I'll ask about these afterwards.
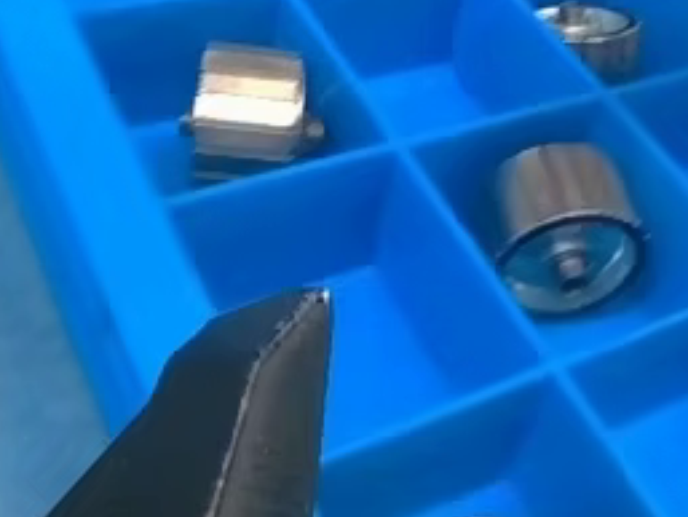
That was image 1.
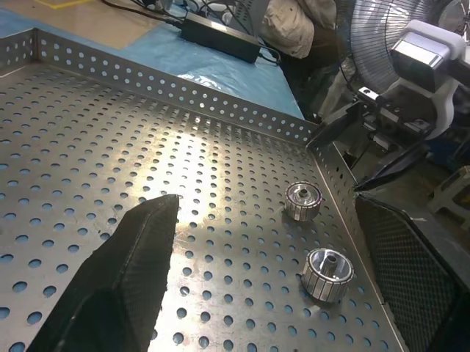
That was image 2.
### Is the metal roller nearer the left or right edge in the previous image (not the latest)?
Right.

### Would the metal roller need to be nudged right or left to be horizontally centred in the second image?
Left.

